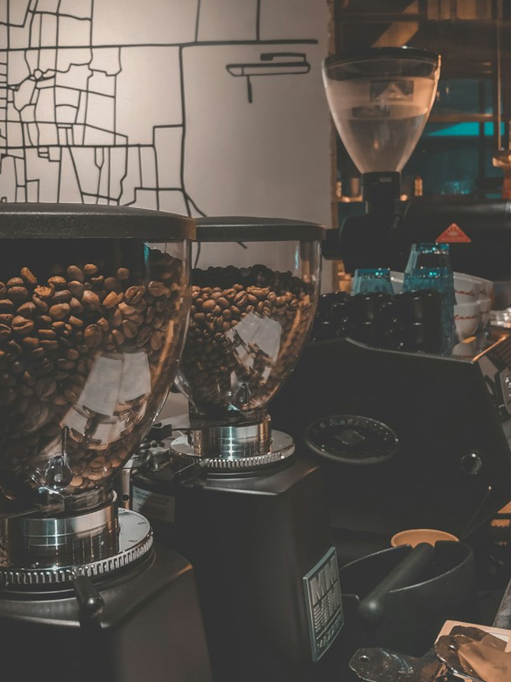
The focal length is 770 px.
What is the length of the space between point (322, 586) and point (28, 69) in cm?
253

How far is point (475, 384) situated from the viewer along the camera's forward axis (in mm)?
991

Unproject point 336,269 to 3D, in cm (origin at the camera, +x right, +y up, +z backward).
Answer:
(36, 32, -341)

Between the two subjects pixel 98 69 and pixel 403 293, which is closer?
pixel 403 293

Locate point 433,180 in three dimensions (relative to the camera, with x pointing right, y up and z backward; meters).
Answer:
(3.21, 2.89, -13.56)

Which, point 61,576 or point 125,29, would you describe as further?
point 125,29

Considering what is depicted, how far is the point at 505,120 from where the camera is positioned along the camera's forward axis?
465cm

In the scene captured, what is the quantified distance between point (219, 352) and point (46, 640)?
0.35 meters

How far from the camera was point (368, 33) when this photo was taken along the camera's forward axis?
703 centimetres

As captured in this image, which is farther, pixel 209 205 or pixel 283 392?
pixel 209 205

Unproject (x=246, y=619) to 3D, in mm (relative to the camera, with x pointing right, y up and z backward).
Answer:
(-7, -232, -647)

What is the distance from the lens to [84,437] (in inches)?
22.5

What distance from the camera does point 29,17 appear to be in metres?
2.71

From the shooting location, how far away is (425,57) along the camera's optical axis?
146 centimetres

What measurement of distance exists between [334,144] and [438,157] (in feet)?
37.1

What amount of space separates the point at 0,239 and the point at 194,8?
7.92 ft

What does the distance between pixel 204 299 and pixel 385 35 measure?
6.92 meters

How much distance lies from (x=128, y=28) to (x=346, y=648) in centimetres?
245

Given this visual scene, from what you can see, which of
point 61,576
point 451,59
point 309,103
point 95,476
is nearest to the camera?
point 61,576

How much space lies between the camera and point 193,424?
0.75 m

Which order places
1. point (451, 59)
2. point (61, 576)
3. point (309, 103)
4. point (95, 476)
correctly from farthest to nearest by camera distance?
point (451, 59) → point (309, 103) → point (95, 476) → point (61, 576)

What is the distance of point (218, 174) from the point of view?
2.72 meters

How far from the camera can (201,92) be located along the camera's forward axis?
2691 millimetres
